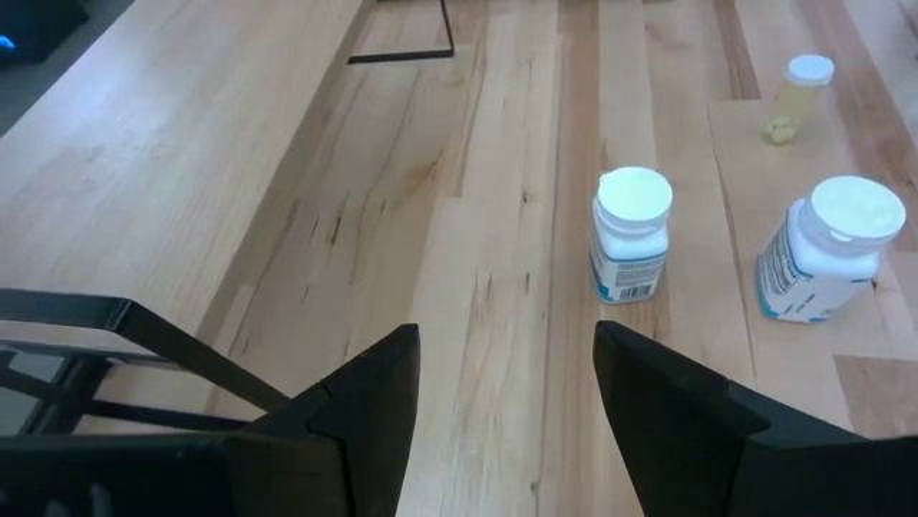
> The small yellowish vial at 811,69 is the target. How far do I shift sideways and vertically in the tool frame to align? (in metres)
It's 0.222 m to the right and 0.072 m up in the gripper's frame.
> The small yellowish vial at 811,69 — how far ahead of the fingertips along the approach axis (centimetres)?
23.8 cm or so.
